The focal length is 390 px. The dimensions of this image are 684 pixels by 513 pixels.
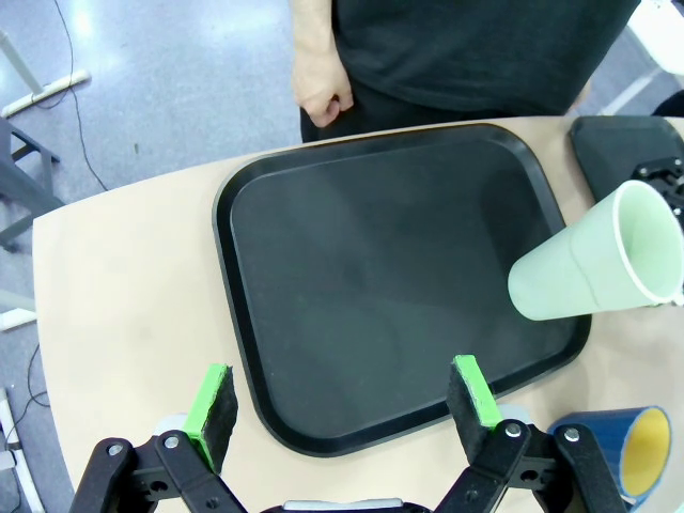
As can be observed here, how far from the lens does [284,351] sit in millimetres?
311

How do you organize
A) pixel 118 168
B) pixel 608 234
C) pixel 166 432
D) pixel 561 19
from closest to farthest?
pixel 166 432, pixel 608 234, pixel 561 19, pixel 118 168

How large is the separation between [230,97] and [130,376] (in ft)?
4.370

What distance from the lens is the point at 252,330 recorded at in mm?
311

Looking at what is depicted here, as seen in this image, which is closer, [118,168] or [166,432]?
[166,432]

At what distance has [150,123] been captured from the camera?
4.261 ft

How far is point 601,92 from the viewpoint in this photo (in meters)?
1.706

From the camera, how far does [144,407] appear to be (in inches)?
11.16

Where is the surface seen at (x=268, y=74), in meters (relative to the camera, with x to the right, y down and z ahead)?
(-0.290, -0.764, 1.419)

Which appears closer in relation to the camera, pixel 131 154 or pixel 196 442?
pixel 196 442

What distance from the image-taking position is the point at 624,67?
1.847 meters

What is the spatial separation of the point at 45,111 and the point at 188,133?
2.484 feet

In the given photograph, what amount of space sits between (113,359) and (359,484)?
0.238m

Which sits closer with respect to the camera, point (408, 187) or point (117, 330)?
point (117, 330)

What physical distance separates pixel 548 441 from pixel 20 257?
1.647m

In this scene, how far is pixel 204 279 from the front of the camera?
31.9cm

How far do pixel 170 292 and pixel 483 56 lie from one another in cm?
39.4

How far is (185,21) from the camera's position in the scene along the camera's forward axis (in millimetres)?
1451

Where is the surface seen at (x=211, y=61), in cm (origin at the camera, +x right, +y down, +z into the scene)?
(-54.2, -84.5, 140.5)

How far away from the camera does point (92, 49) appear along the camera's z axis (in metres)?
1.350

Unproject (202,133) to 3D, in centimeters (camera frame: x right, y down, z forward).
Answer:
(-51.1, -48.3, 131.6)

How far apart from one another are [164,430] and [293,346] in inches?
8.43

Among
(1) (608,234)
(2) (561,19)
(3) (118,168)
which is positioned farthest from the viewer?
(3) (118,168)
